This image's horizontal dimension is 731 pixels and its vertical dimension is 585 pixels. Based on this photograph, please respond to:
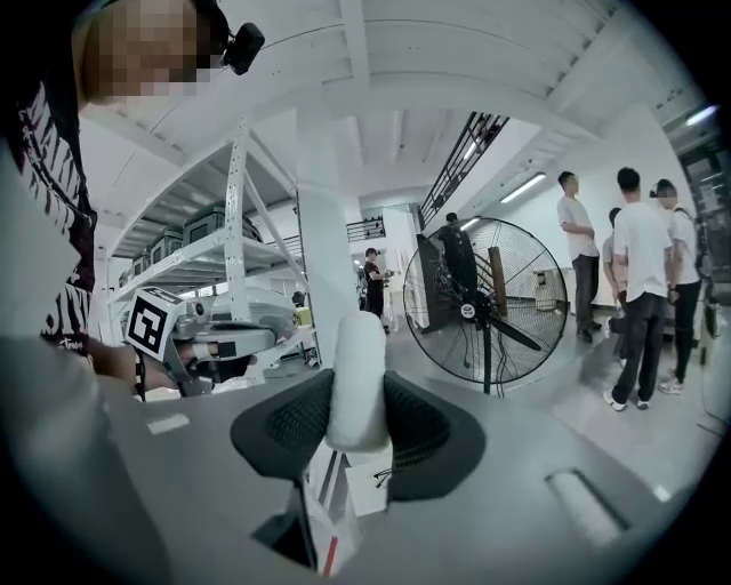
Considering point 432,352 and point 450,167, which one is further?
point 450,167

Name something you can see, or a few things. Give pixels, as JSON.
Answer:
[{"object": "roll", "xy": [358, 373]}]

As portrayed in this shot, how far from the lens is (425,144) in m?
4.59

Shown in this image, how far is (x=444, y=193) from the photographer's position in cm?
401.3

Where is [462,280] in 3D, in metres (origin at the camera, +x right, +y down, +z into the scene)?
(0.433, -0.040, 0.704)

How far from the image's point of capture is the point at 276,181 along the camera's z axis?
79.3 cm

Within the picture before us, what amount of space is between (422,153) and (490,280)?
675.4cm

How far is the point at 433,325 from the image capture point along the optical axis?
890mm

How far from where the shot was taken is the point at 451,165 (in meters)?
3.21

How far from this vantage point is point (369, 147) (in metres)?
4.81

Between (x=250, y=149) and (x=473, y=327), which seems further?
(x=473, y=327)

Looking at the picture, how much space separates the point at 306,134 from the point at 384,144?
213.97 inches

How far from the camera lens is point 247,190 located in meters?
0.50

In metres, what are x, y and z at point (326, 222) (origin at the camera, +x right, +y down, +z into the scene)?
(-0.198, -0.350, 0.852)

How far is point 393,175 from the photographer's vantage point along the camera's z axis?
578.9 cm

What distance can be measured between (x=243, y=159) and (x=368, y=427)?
0.76 m

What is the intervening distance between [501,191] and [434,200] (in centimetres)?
216.9

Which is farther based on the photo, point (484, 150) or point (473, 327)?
point (484, 150)
